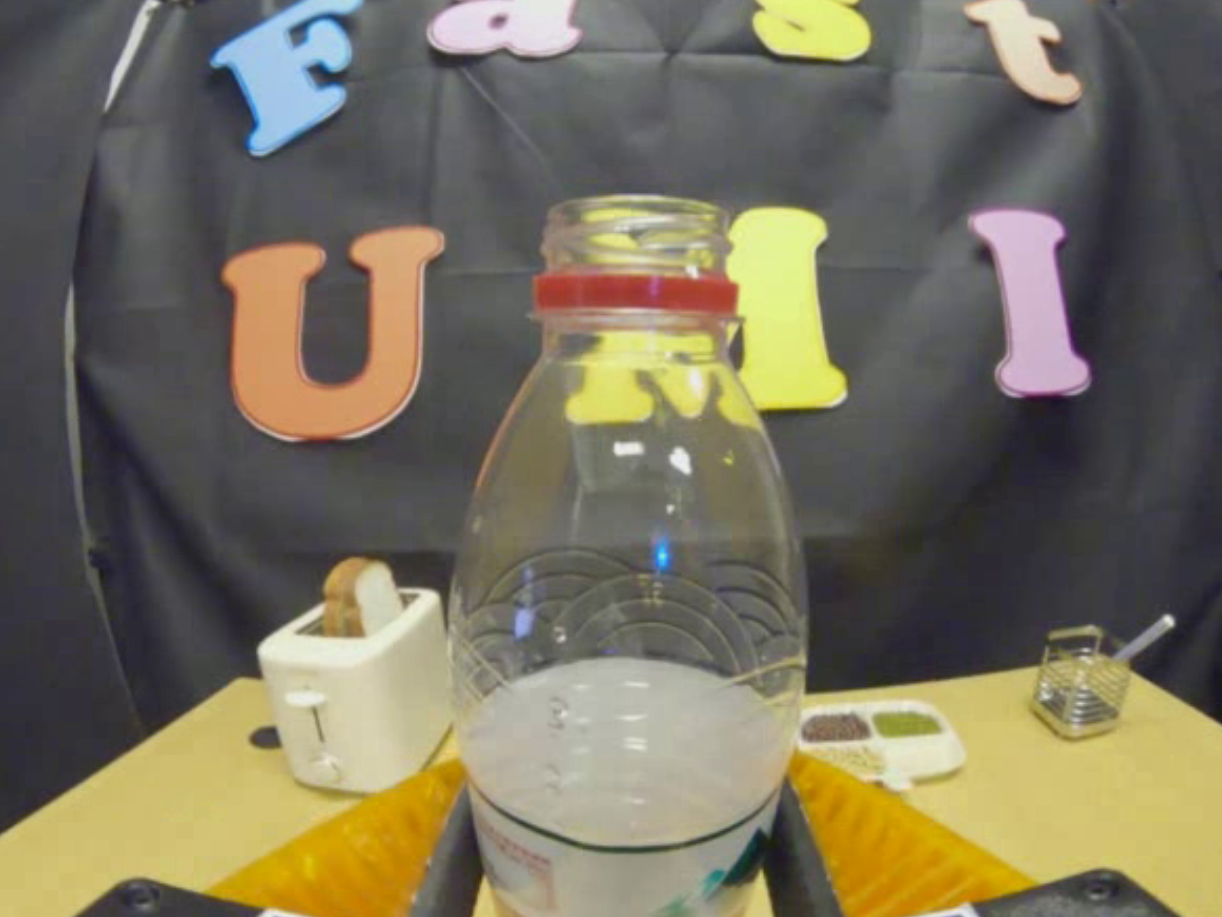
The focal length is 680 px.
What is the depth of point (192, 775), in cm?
50.2
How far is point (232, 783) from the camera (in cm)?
50.2
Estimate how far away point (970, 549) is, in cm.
78.7
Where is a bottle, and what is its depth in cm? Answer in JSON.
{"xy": [629, 629], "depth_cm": 9.2}
